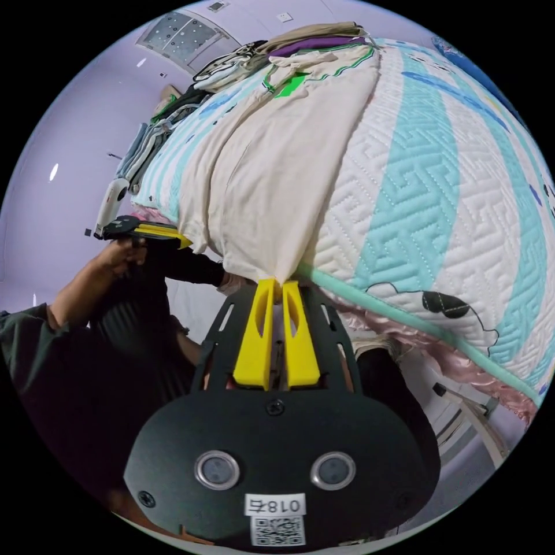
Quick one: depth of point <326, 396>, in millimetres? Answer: about 47mm
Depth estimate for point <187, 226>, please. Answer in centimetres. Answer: about 25.4cm
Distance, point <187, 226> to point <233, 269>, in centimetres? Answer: about 14.5cm
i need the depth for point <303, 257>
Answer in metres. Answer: about 0.148m
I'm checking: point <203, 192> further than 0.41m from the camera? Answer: no
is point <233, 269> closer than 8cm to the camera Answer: no
